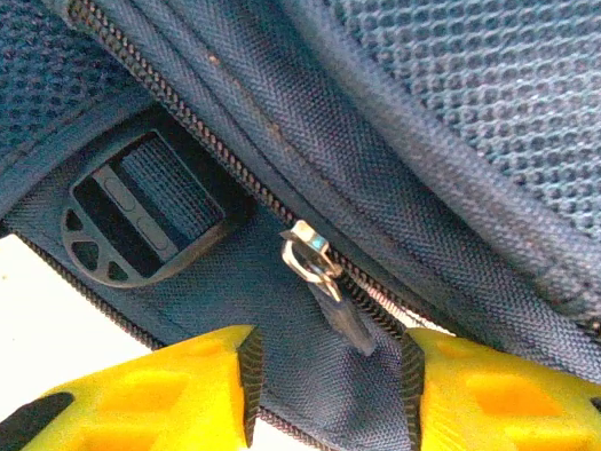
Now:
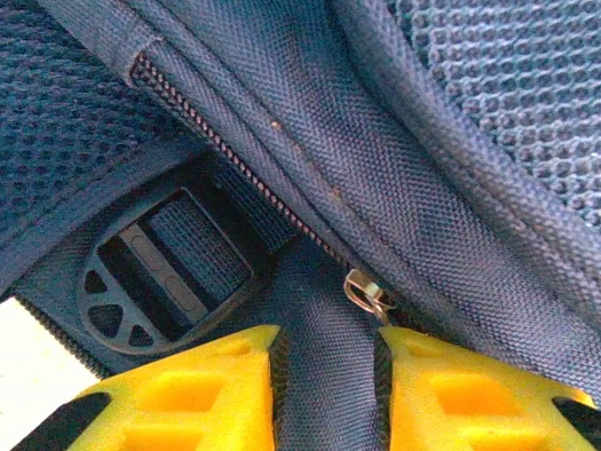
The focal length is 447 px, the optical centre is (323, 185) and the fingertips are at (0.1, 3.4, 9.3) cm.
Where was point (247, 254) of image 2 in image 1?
[218, 195]
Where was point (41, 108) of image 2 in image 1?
[13, 52]
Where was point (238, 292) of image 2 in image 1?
[210, 232]
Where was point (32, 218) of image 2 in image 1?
[10, 160]
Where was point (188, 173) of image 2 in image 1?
[153, 116]
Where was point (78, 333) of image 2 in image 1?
[68, 265]
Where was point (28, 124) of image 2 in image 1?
[1, 68]
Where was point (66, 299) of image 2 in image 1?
[54, 234]
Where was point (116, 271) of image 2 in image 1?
[91, 210]
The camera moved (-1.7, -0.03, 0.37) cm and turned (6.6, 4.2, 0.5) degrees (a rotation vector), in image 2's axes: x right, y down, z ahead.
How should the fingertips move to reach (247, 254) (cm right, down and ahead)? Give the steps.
Same point in image 1: (218, 195)
Lens distortion: small
Without the rotation = (218, 195) rotated by (-6.6, -4.2, -0.5) degrees = (182, 249)
Shift in x = 182 - 247 = -65 px
Pixels from centre = 182 - 323 = -141 px
Depth = (focal length * move right - pixels from centre * move ahead) / shift = (447 * (-1.7) - (-141) * 0.37) / (-65) = (-759.9 - (-52.17)) / (-65) = -707.73 / (-65) = 10.9 cm
Right of the camera = (x - centre x) * depth / focal length = (247 - 323) * 10.9 / 447 = -1.9 cm
Down from the camera = (y - centre y) * depth / focal length = (254 - 185) * 10.9 / 447 = 1.7 cm
Offset = (right, down, depth) - fingertips = (-1.9, 1.7, 10.9) - (0.1, 3.4, 9.3) = (-2.0, -1.7, 1.6) cm
Would closing now pinch that exact spot? no
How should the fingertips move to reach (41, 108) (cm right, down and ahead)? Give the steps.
Same point in image 1: (13, 52)
Lens distortion: small
Without the rotation = (13, 52) rotated by (-6.6, -4.2, -0.5) degrees = (-30, 104)
Shift in x = -30 - 41 = -71 px
Pixels from centre = -30 - 323 = -353 px
Depth = (focal length * move right - pixels from centre * move ahead) / shift = (447 * (-1.7) - (-353) * 0.37) / (-71) = (-759.9 - (-130.61)) / (-71) = -629.29 / (-71) = 8.9 cm
Right of the camera = (x - centre x) * depth / focal length = (41 - 323) * 8.9 / 447 = -5.6 cm
Down from the camera = (y - centre y) * depth / focal length = (108 - 185) * 8.9 / 447 = -1.5 cm
Offset = (right, down, depth) - fingertips = (-5.6, -1.5, 8.9) - (0.1, 3.4, 9.3) = (-5.7, -4.9, -0.4) cm
Would closing now pinch that exact spot? no
